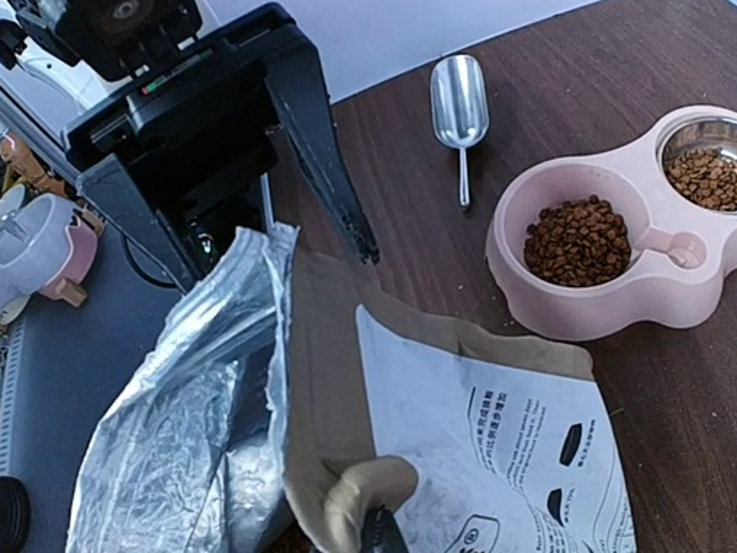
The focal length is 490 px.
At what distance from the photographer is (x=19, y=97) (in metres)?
0.542

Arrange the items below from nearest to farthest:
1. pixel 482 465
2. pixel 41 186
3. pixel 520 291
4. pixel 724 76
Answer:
pixel 482 465, pixel 520 291, pixel 724 76, pixel 41 186

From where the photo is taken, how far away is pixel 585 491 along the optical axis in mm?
177

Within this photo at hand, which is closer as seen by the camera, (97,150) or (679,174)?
(97,150)

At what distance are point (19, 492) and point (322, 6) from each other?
735mm

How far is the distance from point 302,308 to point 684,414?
0.335 m

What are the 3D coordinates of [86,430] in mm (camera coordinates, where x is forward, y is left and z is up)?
(495, 330, -183)

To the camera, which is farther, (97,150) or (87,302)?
(87,302)

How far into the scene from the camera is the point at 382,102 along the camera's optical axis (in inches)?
23.58

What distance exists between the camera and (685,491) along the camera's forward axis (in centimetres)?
28.5

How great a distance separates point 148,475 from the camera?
13.1 cm

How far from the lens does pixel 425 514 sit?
10.9 cm

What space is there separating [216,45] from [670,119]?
0.407 meters

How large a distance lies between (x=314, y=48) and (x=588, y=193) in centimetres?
33.2

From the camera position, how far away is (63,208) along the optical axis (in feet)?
1.962

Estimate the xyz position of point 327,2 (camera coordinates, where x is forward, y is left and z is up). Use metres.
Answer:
(0.565, 0.051, 0.352)

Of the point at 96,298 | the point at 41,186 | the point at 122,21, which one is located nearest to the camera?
the point at 122,21

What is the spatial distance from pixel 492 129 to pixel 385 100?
0.156m

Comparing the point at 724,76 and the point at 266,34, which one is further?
the point at 724,76

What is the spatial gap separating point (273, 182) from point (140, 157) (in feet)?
1.459

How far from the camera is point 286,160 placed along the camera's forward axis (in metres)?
0.604

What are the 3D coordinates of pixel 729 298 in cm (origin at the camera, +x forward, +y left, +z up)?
(33.7, -30.2, -2.0)

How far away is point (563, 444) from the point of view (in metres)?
0.173
